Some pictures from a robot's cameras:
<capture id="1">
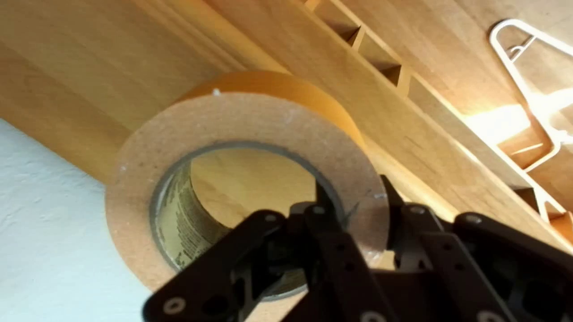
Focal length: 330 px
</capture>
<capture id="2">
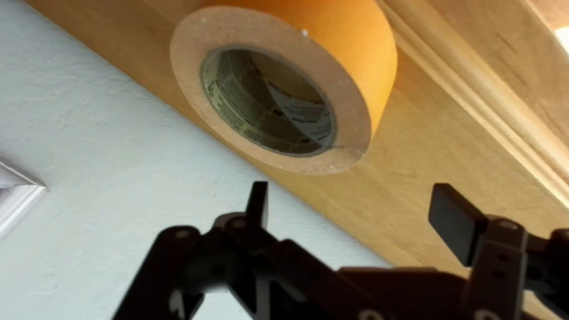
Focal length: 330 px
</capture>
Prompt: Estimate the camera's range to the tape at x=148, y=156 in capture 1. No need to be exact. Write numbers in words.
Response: thirteen centimetres

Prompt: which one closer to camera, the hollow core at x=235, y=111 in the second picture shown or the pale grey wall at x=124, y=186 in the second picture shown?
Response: the hollow core

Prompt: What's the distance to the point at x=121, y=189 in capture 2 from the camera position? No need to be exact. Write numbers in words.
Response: thirty-three centimetres

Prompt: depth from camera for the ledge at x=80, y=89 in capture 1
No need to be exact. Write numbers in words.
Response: twenty-five centimetres

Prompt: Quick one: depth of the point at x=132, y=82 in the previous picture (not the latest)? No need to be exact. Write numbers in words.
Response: twenty-three centimetres

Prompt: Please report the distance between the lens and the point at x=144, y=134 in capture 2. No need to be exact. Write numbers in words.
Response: thirty-four centimetres

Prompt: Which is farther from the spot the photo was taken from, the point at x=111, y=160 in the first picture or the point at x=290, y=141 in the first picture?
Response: the point at x=111, y=160 in the first picture

